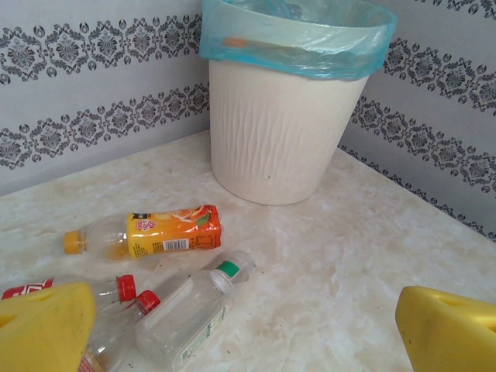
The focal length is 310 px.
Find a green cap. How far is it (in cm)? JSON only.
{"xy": [229, 267], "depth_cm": 38.2}
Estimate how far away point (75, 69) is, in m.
0.469
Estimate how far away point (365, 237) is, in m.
0.510
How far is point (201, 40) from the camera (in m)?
0.429
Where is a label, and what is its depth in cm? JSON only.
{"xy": [184, 229], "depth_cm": 40.8}
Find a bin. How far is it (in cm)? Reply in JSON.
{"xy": [288, 77], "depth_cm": 36.7}
